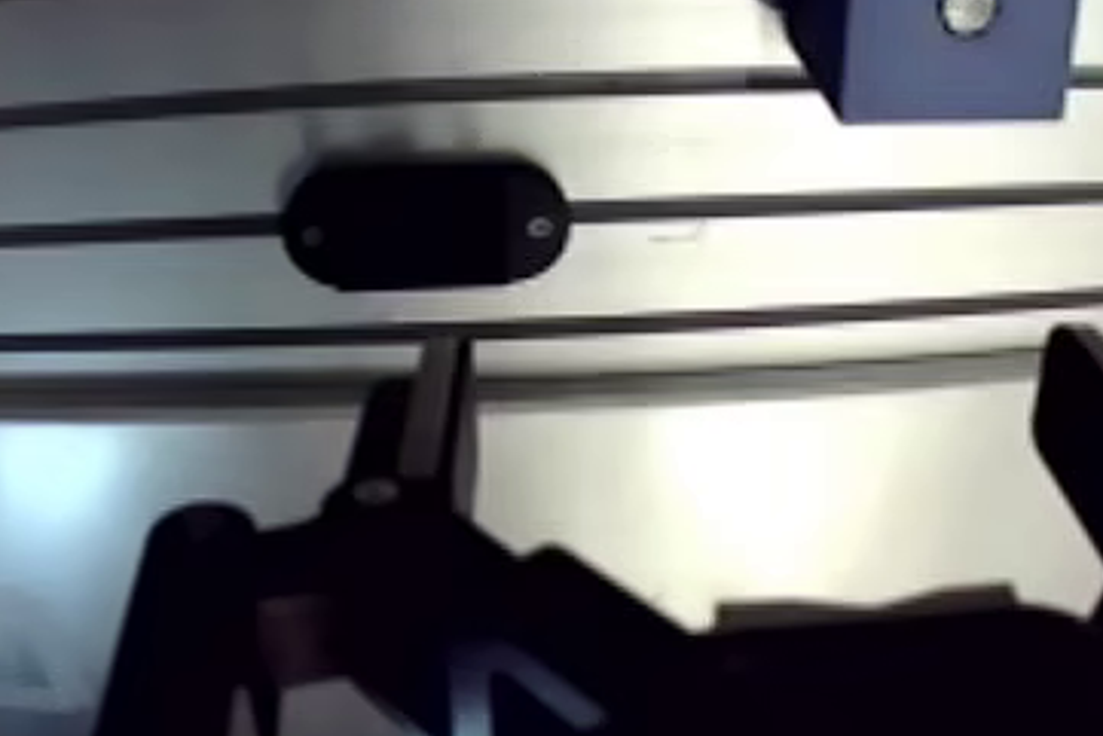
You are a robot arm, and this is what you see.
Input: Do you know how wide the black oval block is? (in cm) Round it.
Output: 4
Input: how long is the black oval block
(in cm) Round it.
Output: 10
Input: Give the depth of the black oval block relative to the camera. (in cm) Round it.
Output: 41
